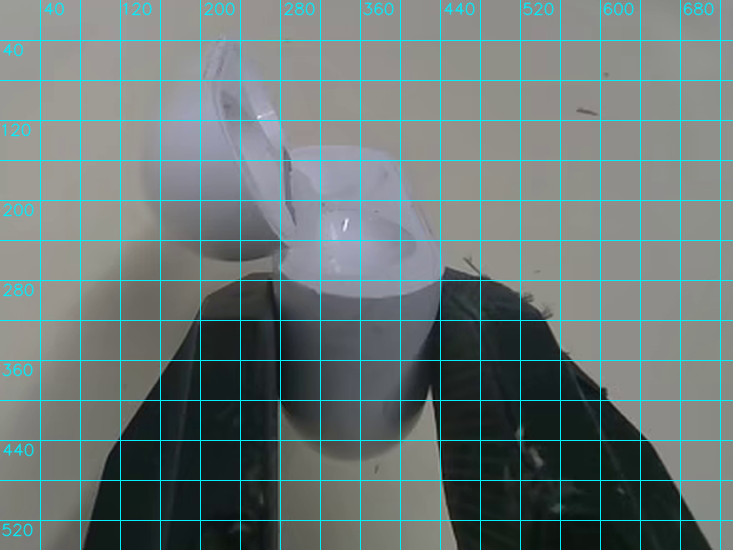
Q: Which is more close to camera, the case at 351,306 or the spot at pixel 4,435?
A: the case at 351,306
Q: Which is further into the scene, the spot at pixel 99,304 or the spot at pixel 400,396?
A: the spot at pixel 99,304
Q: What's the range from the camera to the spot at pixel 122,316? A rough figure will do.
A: 148 mm
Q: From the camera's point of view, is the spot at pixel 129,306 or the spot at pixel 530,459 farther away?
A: the spot at pixel 129,306
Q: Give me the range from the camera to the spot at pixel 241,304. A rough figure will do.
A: 80 mm
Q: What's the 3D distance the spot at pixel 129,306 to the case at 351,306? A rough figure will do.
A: 86 mm
